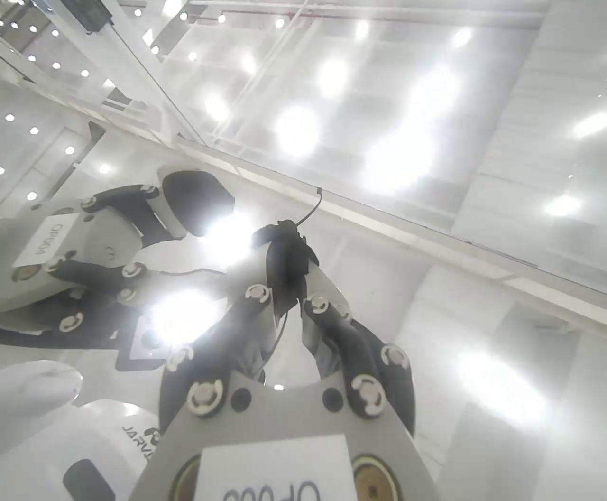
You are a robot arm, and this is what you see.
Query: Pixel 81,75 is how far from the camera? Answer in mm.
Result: About 6073 mm from the camera.
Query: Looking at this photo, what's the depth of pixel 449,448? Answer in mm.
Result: Looks like 5083 mm.
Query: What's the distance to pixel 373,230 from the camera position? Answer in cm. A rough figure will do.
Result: Looks like 555 cm.
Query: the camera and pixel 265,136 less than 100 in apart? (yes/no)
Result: No.
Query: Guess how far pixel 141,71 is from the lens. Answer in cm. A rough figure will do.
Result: It's about 532 cm away.
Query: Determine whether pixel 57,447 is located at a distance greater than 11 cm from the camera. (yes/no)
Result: Yes.
